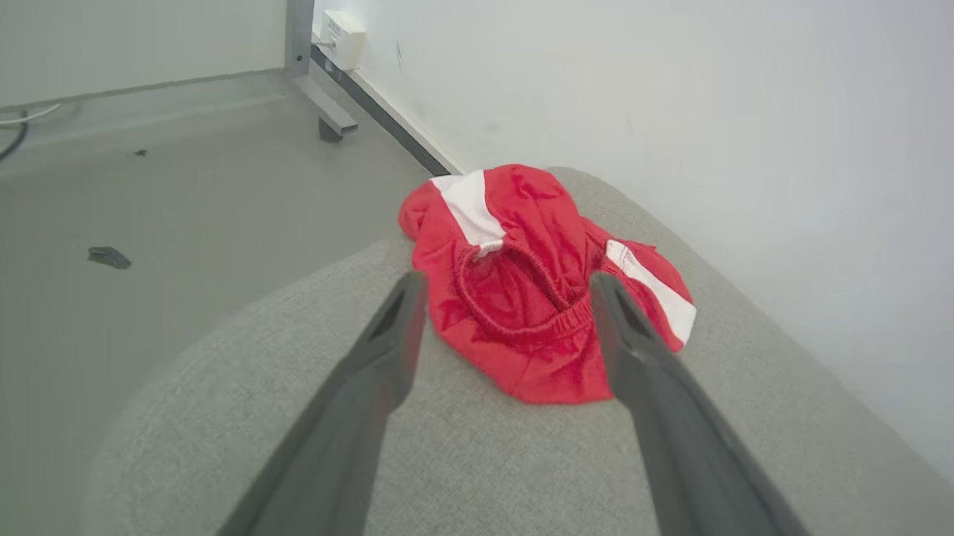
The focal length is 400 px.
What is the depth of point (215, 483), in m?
0.183
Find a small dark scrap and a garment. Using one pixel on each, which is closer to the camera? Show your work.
Small dark scrap: at (107, 256), depth ≈ 51.5 cm
Garment: at (511, 252), depth ≈ 29.0 cm
Depths: 29.0 < 51.5
Answer: garment
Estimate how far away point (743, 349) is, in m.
0.362
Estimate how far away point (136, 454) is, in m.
0.183
